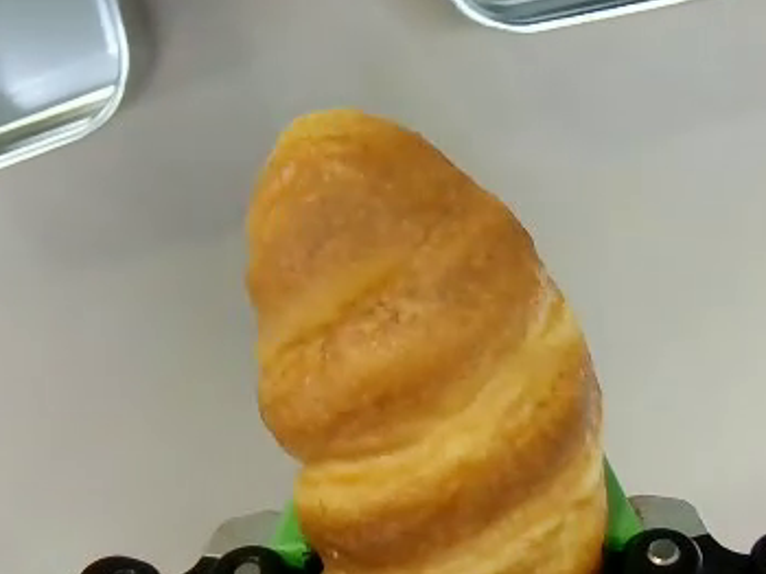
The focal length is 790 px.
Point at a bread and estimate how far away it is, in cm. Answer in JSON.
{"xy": [430, 388], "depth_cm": 10.0}
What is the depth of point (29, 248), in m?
0.344
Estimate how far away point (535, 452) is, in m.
0.102
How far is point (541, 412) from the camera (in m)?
0.104
